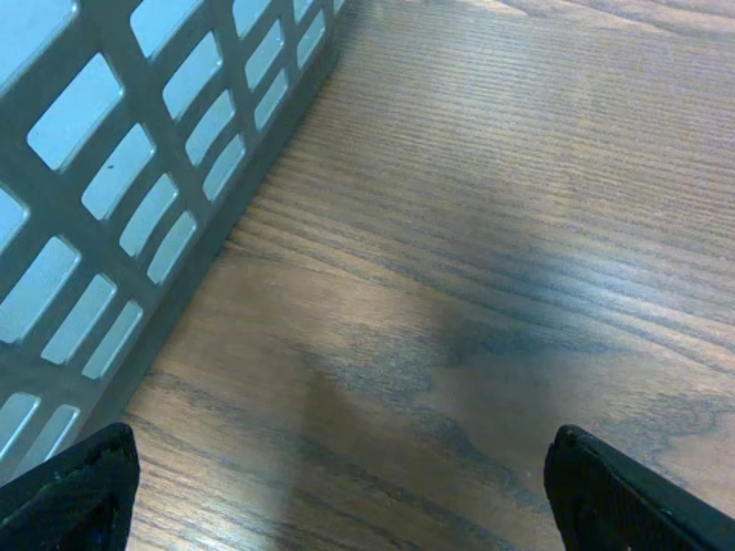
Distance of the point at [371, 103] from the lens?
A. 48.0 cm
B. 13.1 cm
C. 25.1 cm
C
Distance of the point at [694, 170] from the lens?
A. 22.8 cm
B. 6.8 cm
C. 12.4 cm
A
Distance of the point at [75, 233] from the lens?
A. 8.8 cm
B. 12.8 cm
B
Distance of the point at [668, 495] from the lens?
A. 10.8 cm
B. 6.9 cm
B
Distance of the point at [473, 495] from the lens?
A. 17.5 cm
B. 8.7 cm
A
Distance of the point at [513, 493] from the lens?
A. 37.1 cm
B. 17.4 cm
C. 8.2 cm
B
